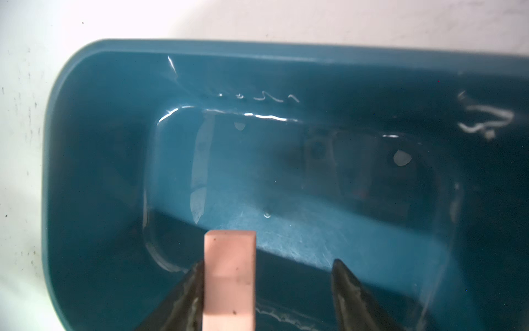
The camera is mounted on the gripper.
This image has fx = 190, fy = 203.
### fingertips to the pink eraser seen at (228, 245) under 60 mm?
1: No
2: Yes
2

